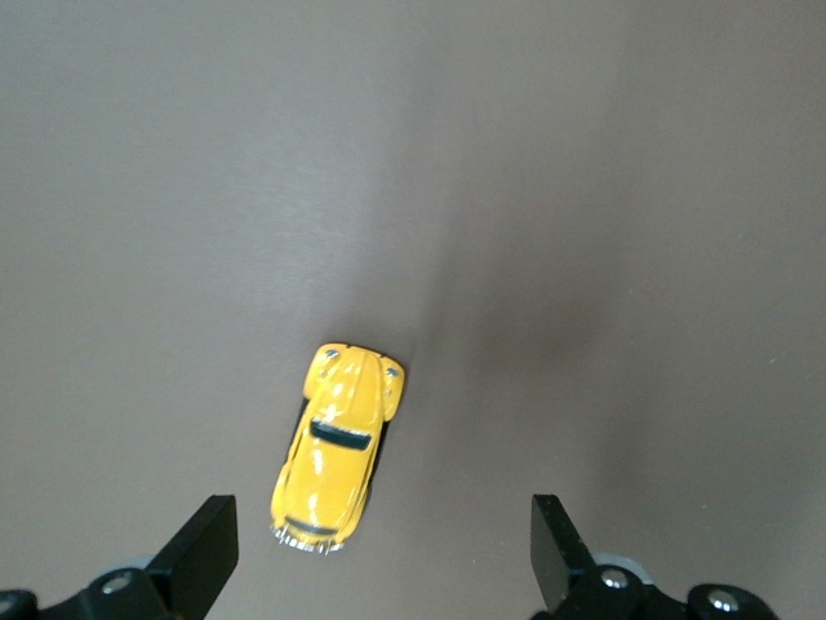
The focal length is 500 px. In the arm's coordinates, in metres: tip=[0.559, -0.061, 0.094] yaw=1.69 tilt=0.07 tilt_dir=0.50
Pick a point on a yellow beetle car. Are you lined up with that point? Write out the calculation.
Yellow beetle car: at (354, 384)
Going straight down, the gripper lands at: (391, 419)
Error right in the image: about -0.016 m
Error up in the image: about 0.019 m
Image right, in the arm's axes = (cos(yaw), sin(yaw)) = (cos(1.69), sin(1.69)) = (-0.119, 0.993)
Image up, in the arm's axes = (-sin(yaw), cos(yaw)) = (-0.993, -0.119)
Move = error right * image right + error up * image up = -0.016 * (-0.119, 0.993) + 0.019 * (-0.993, -0.119) = (-0.017, -0.018) m
Target = tip + move = (0.559, -0.061) + (-0.017, -0.018) = (0.542, -0.079) m
Distance to move = sqrt((-0.017)^2 + (-0.018)^2) = 0.025 m
Lined up (within 0.02 m)? 0.025 >= 0.02, so no
